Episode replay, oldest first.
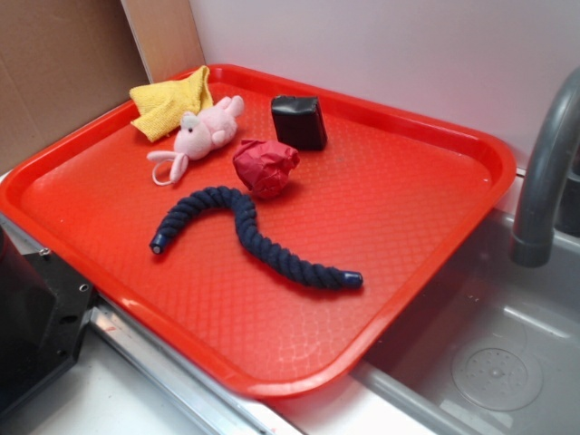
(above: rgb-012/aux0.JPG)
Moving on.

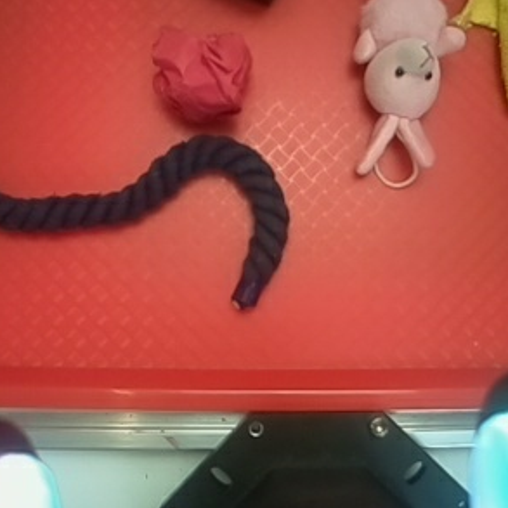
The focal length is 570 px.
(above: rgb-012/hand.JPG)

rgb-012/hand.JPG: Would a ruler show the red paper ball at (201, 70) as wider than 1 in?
yes
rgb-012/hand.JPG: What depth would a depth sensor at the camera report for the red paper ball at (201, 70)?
~9.8 in
